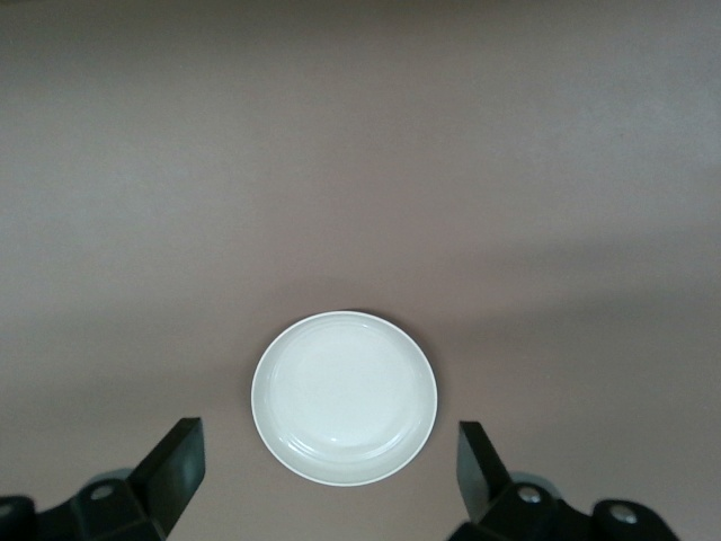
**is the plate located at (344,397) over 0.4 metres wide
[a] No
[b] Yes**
[a]

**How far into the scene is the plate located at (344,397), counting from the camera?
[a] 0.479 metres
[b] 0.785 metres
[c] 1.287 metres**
[a]

